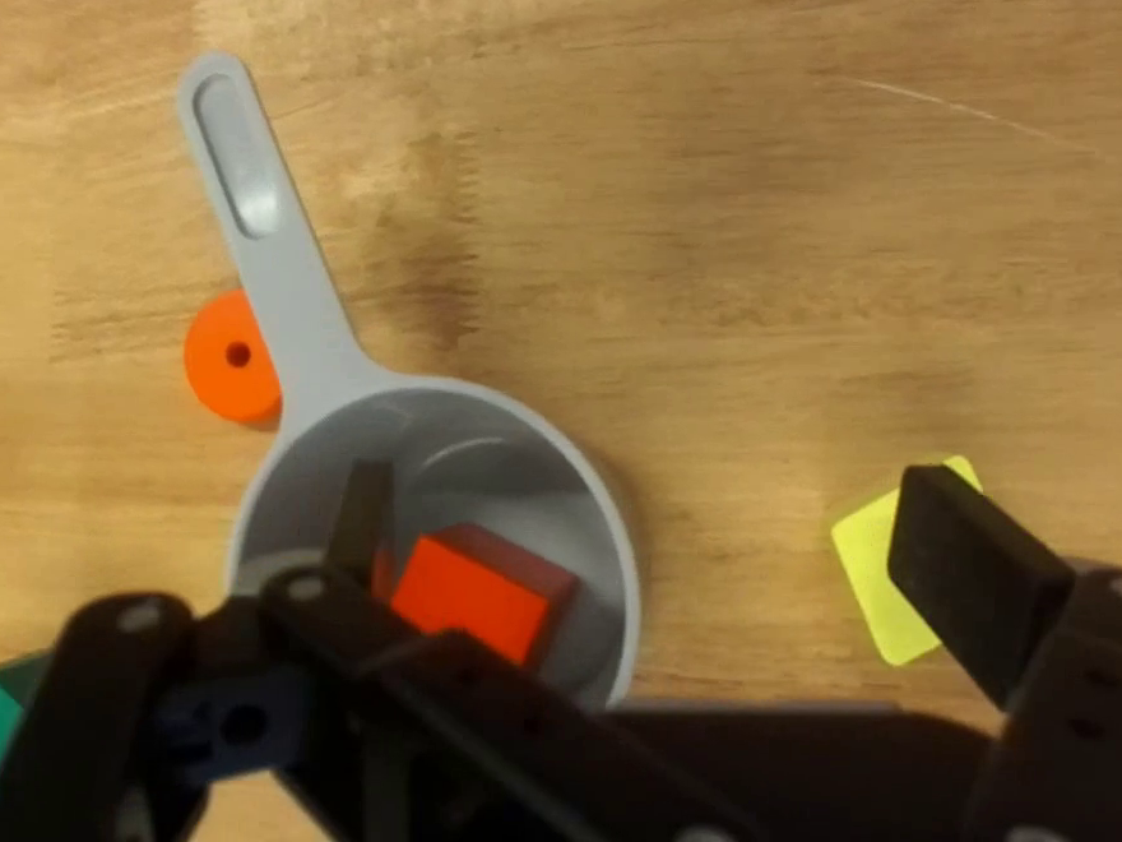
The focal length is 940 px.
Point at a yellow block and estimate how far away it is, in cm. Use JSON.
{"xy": [862, 533], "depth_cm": 20.4}
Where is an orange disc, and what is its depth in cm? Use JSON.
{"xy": [227, 359], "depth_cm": 25.4}
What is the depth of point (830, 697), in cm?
21.3
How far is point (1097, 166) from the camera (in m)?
0.201
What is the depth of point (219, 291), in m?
0.267
